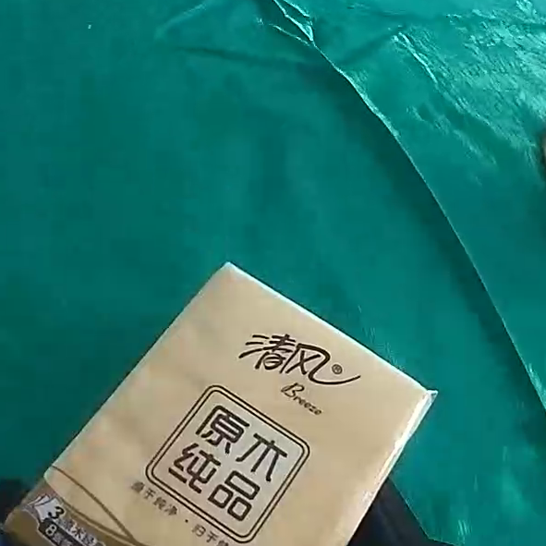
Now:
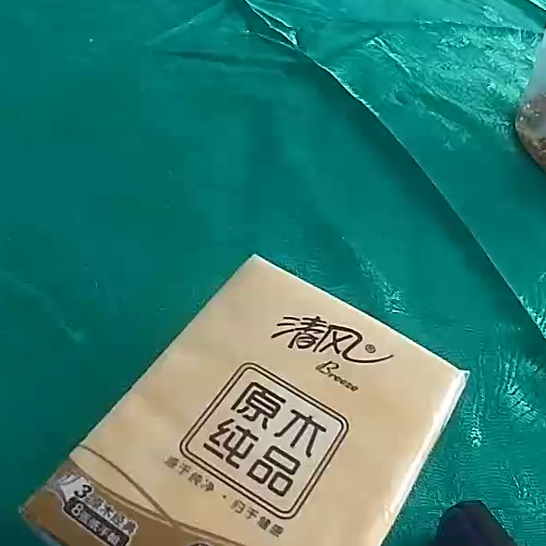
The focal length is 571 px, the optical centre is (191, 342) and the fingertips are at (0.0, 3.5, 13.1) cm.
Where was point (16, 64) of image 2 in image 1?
[8, 56]
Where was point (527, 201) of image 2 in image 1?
out of view
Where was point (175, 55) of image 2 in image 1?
[181, 49]
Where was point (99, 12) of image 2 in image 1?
out of view
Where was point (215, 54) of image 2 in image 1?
[224, 49]
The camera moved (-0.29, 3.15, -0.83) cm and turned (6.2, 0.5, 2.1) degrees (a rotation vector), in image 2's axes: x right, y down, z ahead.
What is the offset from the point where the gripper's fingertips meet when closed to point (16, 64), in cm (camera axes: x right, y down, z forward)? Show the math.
Match in image 1: (8, 56)
Lens distortion: large, but it has little effect on this depth
Without the rotation = (8, 56) rotated by (-6.2, -0.5, -2.1) degrees = (2, 135)
Parallax in y = 135 − 64 = 71 px
Pixels from centre = 135 − 342 = -207 px
Depth = (focal length × move down − pixels from centre × move ahead) ÷ parallax = (571 × 3.15 − (-207) × (-0.83)) ÷ 71 = (1798.65 − 171.81) ÷ 71 = 1626.84 ÷ 71 = 22.9 cm
Right of the camera ≈ -8.0 cm
Down from the camera ≈ -12.6 cm
From the fingertips = (right, down, depth) − fingertips = (-8.0, -12.6, 22.9) − (0.0, 3.5, 13.1) = (-8.0, -16.1, 9.8) cm
Between the fingers? no
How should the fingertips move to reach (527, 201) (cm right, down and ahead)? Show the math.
Match in image 1: out of view, so can't triangulate
Depth by eye ≈ 17.2 cm
Right of the camera ≈ 11.9 cm
Down from the camera ≈ -5.0 cm
From the fingertips = (right, down, depth) − fingertips = (11.9, -5.0, 17.2) − (0.0, 3.5, 13.1) = (11.9, -8.5, 4.1) cm
Between the fingers? no
